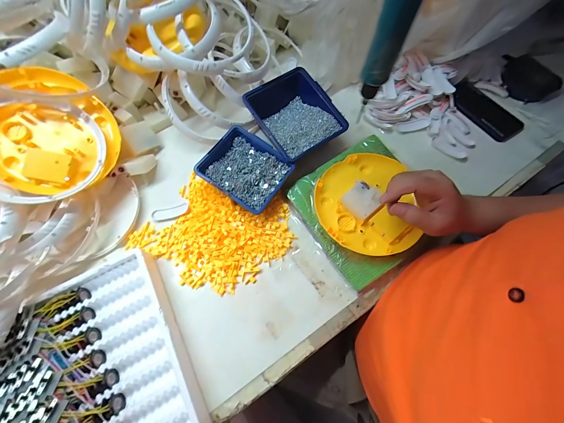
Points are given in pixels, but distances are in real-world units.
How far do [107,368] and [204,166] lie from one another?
1.066ft

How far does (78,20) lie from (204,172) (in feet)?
0.938

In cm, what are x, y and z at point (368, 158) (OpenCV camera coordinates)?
(15.7, -9.7, 44.0)

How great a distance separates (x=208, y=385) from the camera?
34.2 centimetres

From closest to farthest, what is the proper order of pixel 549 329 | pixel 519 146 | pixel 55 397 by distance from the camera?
pixel 549 329, pixel 55 397, pixel 519 146

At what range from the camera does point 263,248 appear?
411 mm

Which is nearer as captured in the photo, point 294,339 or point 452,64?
point 294,339

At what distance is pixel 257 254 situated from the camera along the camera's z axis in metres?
0.410

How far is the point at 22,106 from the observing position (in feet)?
1.302

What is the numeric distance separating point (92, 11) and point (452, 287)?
606mm

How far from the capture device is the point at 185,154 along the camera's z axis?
479 mm

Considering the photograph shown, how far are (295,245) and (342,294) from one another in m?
0.111

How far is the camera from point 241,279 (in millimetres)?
399

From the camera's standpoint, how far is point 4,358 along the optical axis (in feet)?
1.041

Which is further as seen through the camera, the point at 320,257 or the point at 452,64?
the point at 452,64

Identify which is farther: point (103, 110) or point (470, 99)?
point (470, 99)

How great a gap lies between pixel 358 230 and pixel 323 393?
298 mm

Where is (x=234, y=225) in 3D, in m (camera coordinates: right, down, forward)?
(-0.083, 0.025, 0.420)

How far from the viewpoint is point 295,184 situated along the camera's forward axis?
450 mm

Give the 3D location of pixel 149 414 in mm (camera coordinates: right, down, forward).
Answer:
(-179, 274, 326)

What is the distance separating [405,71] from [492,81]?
0.703ft

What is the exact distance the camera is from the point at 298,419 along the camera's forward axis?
0.592 m

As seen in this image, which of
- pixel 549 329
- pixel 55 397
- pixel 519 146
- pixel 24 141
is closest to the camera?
pixel 549 329
